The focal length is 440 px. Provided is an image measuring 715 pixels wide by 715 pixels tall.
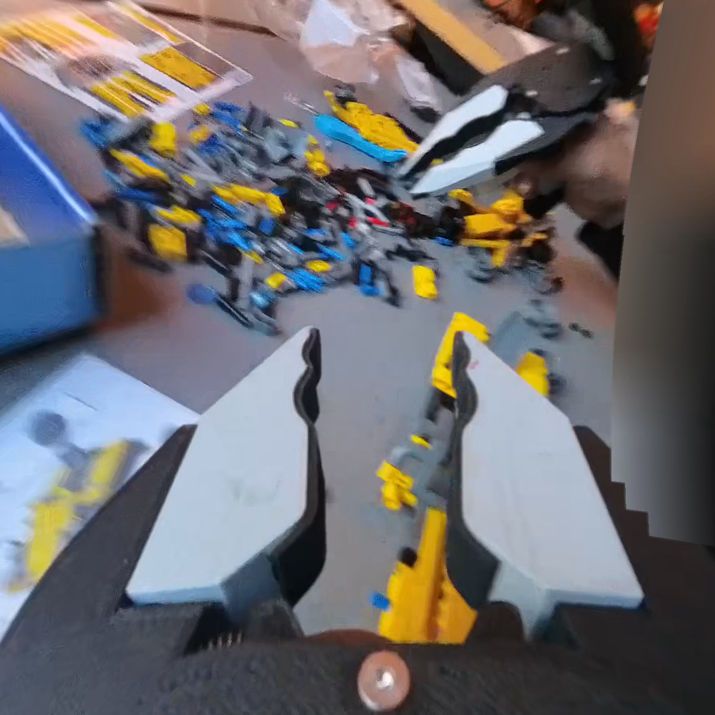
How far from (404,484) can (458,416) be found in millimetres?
118

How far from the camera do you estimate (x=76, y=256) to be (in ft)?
0.61

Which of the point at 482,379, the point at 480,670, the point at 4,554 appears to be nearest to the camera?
the point at 480,670

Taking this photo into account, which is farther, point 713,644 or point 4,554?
point 4,554

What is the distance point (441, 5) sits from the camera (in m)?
0.70

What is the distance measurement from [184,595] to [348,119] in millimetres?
510

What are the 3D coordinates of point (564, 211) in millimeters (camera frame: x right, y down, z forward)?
(290, -203, 600)

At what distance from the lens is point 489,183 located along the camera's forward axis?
343 millimetres

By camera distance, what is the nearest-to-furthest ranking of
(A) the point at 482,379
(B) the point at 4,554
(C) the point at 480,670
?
(C) the point at 480,670
(A) the point at 482,379
(B) the point at 4,554

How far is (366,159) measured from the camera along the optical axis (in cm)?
45.6

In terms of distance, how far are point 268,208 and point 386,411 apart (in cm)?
17.7

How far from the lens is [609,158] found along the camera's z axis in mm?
340

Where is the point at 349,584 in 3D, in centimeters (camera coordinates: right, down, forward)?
(-0.3, 10.2, 19.3)

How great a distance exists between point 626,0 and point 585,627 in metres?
0.36

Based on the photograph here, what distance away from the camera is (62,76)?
0.34 m

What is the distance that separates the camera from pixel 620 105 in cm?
38.1

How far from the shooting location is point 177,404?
217 mm

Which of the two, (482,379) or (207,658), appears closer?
(207,658)

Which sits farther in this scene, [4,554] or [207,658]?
[4,554]

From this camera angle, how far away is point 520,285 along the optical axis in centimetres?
42.2

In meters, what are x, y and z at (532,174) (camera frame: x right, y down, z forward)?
(0.149, -0.154, 0.368)

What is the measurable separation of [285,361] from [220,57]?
0.47m

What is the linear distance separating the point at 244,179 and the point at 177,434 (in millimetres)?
289
